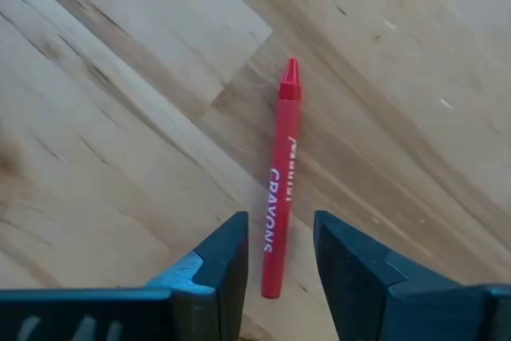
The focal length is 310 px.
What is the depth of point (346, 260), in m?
0.07
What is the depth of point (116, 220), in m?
0.12
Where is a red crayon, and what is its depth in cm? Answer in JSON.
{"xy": [276, 193], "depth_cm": 11.0}
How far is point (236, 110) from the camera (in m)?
0.12
